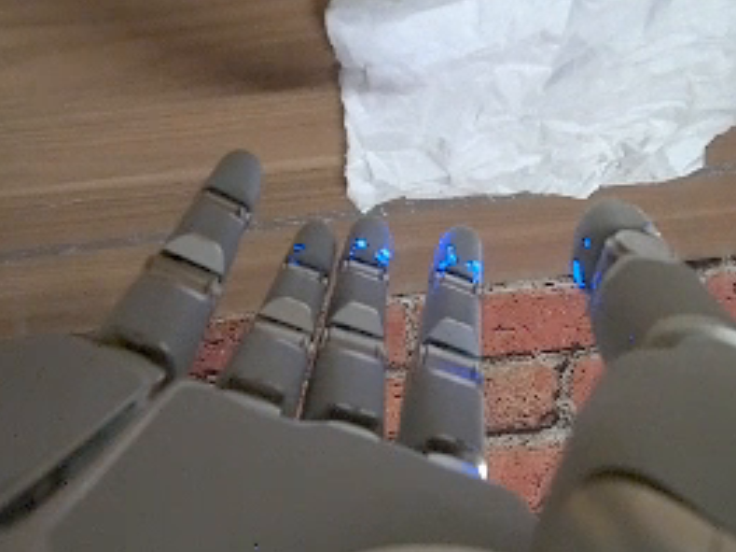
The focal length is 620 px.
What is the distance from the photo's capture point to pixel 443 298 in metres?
0.14

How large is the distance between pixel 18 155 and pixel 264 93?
0.11m

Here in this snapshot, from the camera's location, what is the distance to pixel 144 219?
348 mm

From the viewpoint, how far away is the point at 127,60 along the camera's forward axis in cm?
20.8

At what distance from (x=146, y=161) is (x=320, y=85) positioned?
0.309 ft

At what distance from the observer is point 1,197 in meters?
0.30

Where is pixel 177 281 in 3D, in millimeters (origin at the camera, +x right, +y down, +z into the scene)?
(-34, 1, 115)

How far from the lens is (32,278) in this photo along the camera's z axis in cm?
43.6

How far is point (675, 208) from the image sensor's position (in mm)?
437

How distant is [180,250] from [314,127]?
15.0 cm

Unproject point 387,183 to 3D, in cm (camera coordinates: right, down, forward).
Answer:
(1.1, -4.3, 31.0)

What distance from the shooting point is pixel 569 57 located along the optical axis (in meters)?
0.22

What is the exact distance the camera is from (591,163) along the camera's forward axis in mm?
324

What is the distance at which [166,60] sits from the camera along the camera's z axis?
8.27 inches

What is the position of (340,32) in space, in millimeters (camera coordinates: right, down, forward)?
(-8, -68, 190)

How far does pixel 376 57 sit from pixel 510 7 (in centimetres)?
4.4

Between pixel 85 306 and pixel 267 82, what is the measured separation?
14.60 inches

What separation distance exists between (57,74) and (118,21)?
0.127ft
